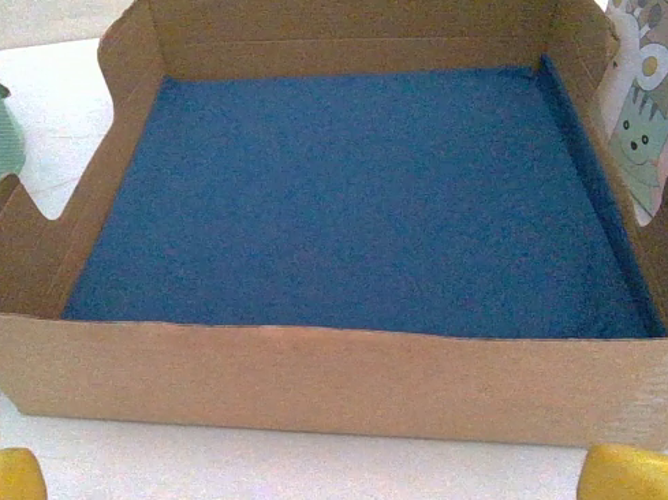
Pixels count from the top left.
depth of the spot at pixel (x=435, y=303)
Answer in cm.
Around 19.1 cm.
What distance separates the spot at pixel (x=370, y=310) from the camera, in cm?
Around 19.1 cm.
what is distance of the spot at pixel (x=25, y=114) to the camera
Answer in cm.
30.2 cm from the camera.
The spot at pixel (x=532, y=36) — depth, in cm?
It's roughly 28.1 cm from the lens.
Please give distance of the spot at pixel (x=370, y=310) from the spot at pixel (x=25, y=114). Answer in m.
It's about 0.243 m.
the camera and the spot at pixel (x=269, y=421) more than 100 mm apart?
Yes.
